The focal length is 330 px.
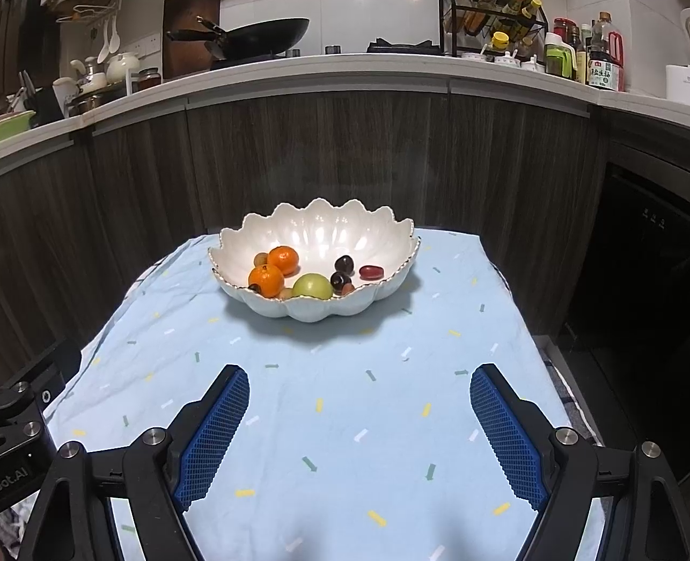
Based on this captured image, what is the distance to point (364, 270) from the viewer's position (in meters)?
0.451

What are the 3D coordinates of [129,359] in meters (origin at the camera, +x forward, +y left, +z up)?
(0.328, 0.260, -0.094)

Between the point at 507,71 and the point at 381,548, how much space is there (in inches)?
30.05

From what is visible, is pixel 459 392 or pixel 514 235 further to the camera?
pixel 514 235

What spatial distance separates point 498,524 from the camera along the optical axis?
0.171 metres

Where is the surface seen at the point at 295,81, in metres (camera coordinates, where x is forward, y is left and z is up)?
(0.597, 0.107, 0.414)

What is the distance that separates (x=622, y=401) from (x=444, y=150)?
2.276 ft

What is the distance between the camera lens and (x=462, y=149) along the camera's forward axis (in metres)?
0.642

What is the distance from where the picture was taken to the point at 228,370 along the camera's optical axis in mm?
105

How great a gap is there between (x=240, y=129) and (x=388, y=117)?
325mm

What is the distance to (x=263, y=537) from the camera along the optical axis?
0.580 ft

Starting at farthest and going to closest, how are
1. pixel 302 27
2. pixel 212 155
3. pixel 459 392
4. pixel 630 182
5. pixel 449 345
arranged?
pixel 302 27
pixel 212 155
pixel 630 182
pixel 449 345
pixel 459 392

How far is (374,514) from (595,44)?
1038 millimetres

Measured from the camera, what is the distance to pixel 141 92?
589 millimetres

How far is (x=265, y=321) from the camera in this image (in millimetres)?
396

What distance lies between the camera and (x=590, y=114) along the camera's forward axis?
0.541m

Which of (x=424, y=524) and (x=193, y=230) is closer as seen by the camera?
(x=424, y=524)

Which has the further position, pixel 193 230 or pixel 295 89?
pixel 193 230

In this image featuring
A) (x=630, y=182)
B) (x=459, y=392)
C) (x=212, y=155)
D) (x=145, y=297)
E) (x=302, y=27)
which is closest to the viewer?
(x=459, y=392)

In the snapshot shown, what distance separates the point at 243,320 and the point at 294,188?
418 millimetres

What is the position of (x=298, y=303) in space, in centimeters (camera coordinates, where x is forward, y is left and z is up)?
(32.6, 4.6, -2.3)

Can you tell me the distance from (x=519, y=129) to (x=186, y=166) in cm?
78.0

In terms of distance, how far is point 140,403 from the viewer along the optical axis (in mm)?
275
